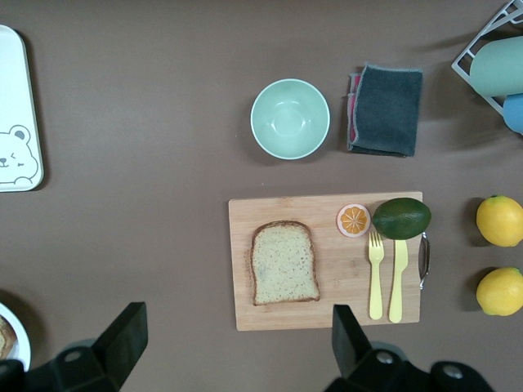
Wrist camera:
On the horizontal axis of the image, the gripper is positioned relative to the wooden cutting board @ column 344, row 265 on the left.
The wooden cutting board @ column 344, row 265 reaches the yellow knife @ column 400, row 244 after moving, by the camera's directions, 4 inches right, 2 inches up and 0 inches back.
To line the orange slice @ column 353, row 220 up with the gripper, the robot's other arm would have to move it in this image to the left.
